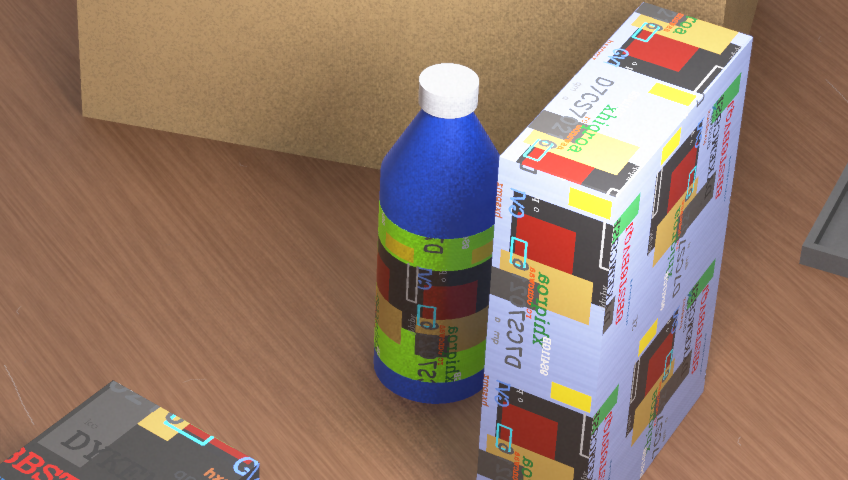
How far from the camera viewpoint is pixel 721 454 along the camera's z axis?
1.363 m

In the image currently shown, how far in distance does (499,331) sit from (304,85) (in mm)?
341

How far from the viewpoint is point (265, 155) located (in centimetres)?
155.8

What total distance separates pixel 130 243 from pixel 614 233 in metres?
0.407

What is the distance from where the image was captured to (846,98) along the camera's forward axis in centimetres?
163.1

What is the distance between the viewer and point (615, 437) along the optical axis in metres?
1.279

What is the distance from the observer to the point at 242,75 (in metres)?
1.535

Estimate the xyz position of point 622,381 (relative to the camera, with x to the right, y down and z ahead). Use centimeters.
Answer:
(9.6, 6.9, 125.7)

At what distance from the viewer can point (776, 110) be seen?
5.307 ft

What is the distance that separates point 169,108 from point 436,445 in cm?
31.9

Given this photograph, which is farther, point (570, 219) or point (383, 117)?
point (383, 117)

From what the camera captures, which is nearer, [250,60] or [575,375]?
[575,375]

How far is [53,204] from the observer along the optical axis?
4.960ft

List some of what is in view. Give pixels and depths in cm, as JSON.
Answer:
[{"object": "box", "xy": [611, 254], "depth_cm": 117.4}]

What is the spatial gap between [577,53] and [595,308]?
1.002 feet

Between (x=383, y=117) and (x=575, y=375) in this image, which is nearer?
(x=575, y=375)

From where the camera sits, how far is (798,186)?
5.102ft

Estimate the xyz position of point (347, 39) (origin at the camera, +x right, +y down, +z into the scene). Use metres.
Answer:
(-0.044, -0.116, 1.501)
